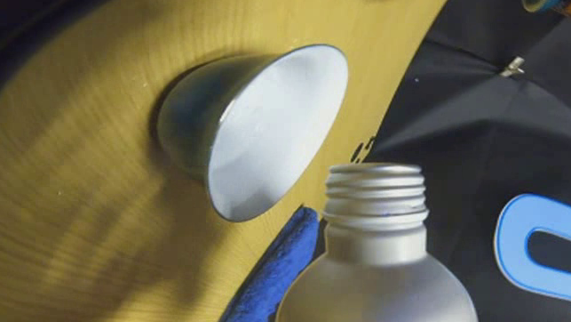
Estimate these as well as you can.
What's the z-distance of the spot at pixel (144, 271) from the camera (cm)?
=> 12.8
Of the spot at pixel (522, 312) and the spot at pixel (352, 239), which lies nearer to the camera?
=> spot at pixel (352, 239)
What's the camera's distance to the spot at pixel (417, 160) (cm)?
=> 55.1
